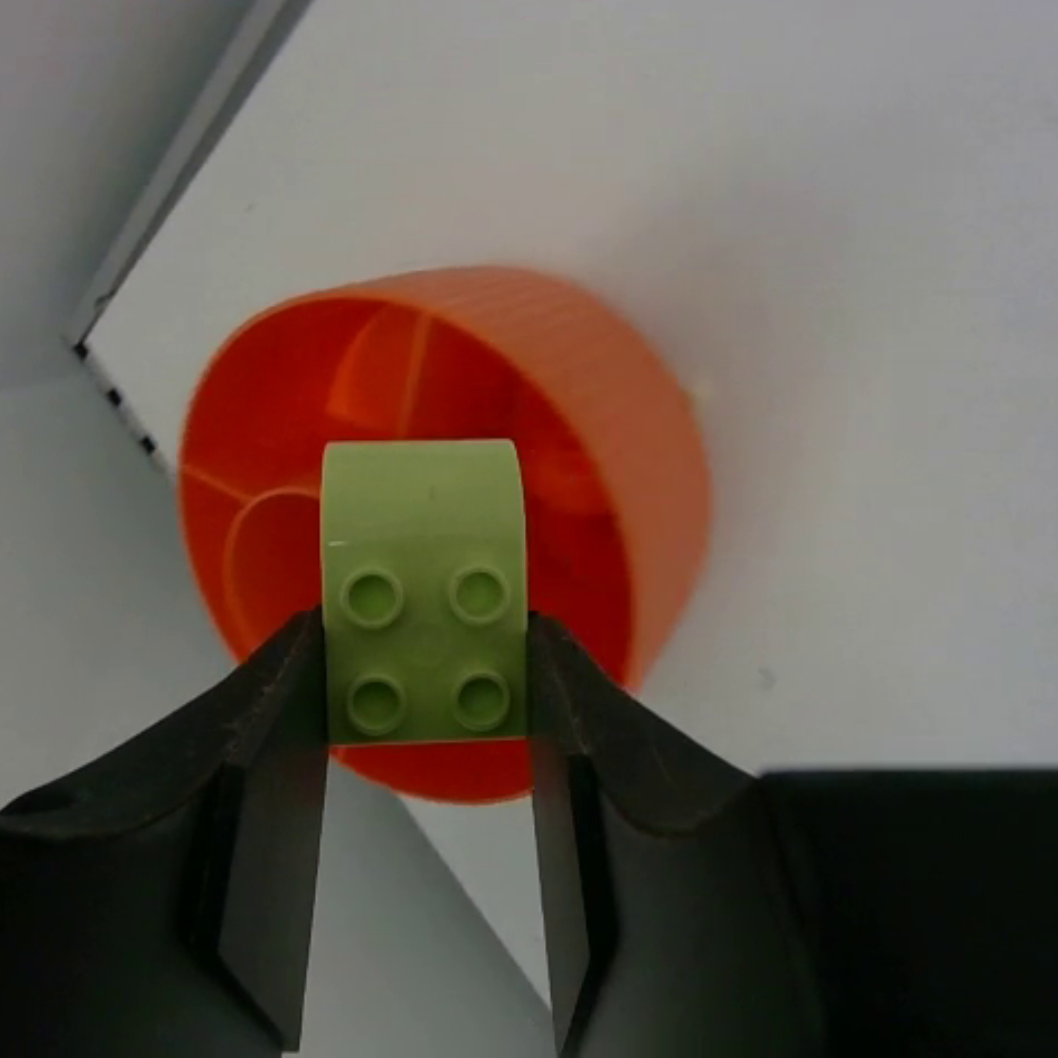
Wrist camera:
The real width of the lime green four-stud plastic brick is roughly three centimetres.
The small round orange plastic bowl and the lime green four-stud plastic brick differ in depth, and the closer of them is the lime green four-stud plastic brick.
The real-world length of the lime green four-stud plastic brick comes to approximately five centimetres.
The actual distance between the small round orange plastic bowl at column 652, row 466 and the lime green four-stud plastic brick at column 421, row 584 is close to ten centimetres.
